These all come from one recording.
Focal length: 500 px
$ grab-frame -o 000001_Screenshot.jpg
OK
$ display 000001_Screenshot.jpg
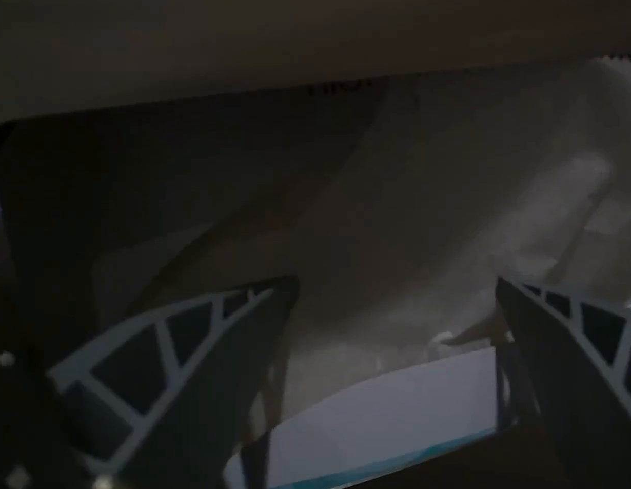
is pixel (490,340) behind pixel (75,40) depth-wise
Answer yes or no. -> yes
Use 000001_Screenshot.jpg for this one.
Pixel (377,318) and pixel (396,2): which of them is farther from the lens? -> pixel (377,318)
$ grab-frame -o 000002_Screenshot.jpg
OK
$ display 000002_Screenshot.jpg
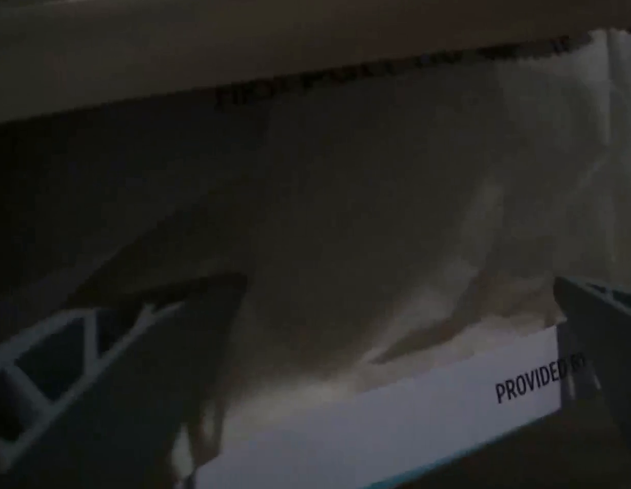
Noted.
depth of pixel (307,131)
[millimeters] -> 96 millimeters
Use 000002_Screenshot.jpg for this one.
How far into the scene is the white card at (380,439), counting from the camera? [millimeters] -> 111 millimeters
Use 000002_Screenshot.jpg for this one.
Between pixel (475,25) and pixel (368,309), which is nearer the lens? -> pixel (475,25)
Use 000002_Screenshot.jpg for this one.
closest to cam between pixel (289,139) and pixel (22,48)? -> pixel (22,48)
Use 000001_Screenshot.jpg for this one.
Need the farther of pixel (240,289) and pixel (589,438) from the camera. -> pixel (240,289)
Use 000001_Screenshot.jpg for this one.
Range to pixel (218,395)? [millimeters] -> 94 millimeters
